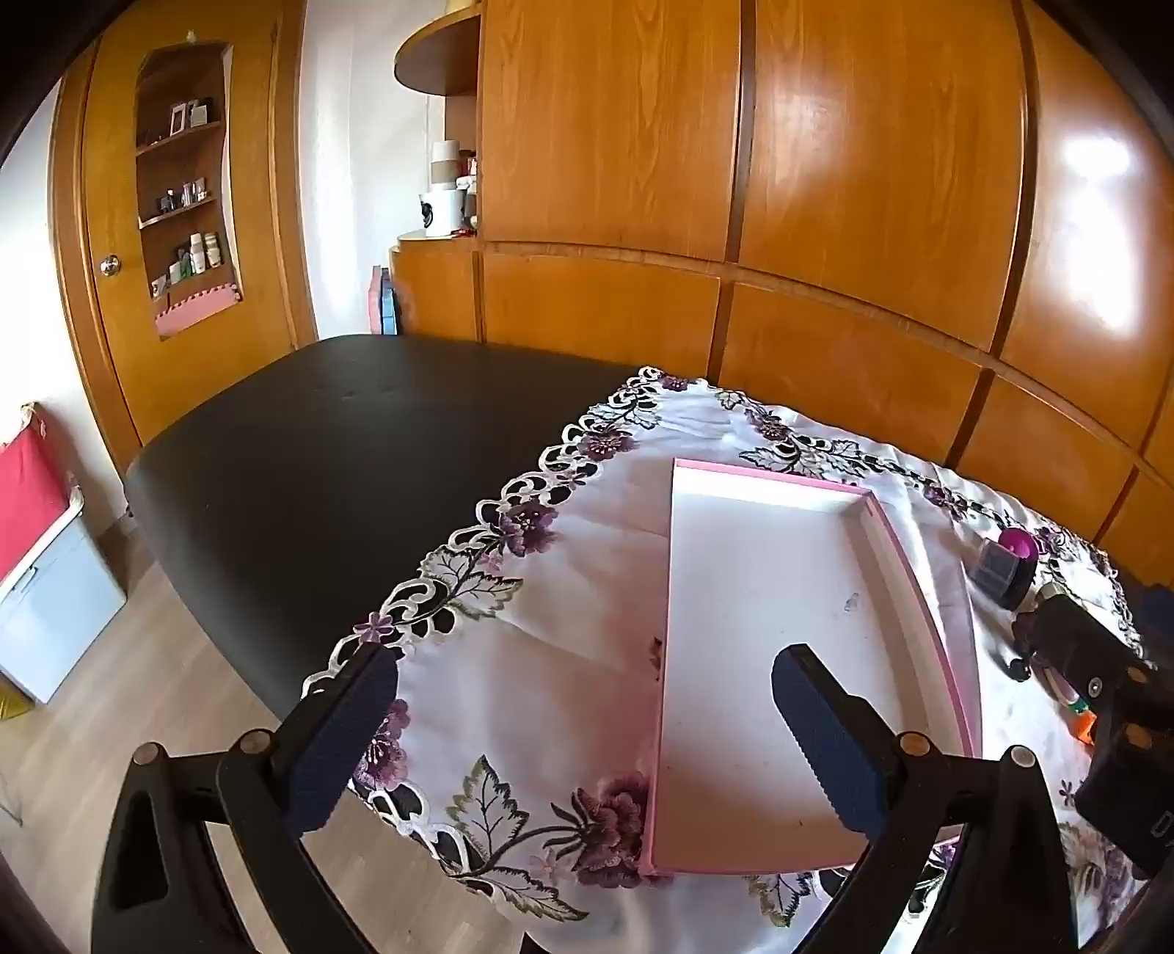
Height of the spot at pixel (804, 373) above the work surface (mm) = 37
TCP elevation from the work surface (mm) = 120
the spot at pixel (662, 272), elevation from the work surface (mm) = 134
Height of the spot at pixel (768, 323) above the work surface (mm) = 93
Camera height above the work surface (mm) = 230
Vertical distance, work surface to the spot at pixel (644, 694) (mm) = 0
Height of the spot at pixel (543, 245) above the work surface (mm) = 159
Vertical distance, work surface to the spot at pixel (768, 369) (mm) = 29
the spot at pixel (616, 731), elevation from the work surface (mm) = 0
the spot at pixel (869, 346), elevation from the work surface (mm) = 101
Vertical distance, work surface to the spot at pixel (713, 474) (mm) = 24
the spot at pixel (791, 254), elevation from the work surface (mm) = 192
